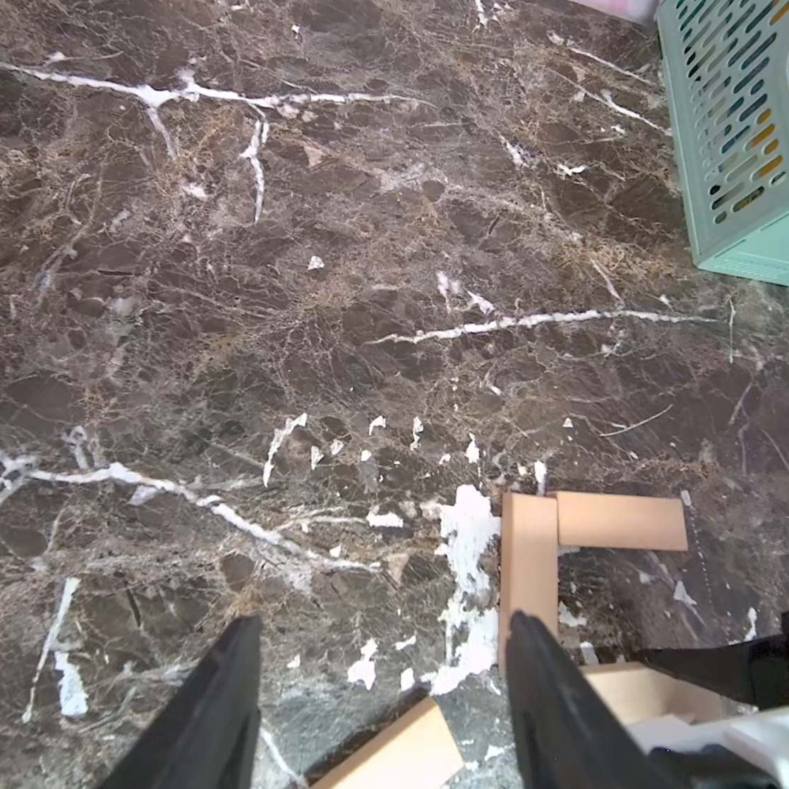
How far apart are the fingertips and the block at pixel (596,520)? Report lengths in mm. Tell me briefly.
The distance from the fingertips to the block at pixel (596,520) is 223 mm.

